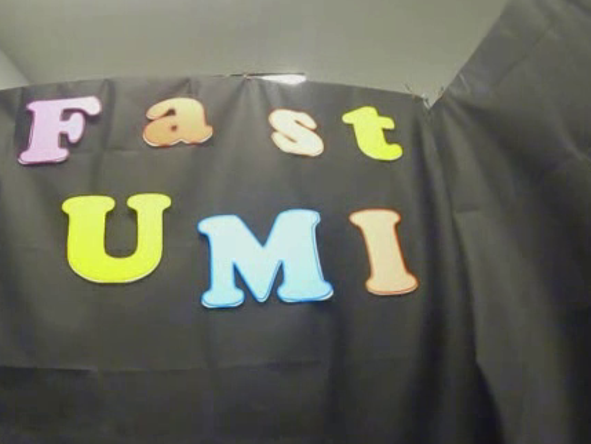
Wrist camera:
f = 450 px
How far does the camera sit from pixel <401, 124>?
Close to 176.0cm.
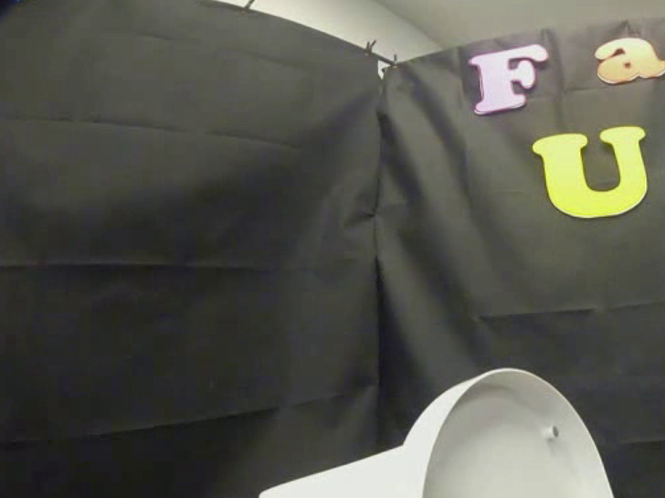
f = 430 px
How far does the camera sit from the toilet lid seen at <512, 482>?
Close to 31.8cm.
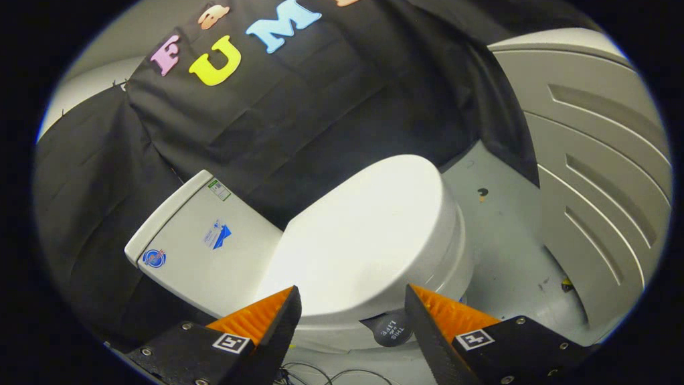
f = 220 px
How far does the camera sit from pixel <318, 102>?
Close to 96.7cm.
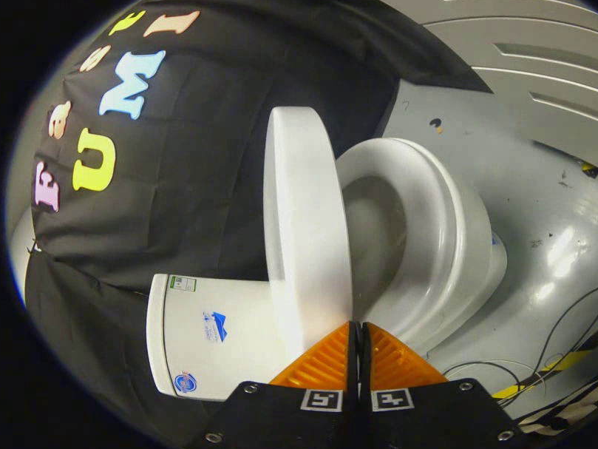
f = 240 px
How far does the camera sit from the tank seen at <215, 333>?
Close to 41.9cm.
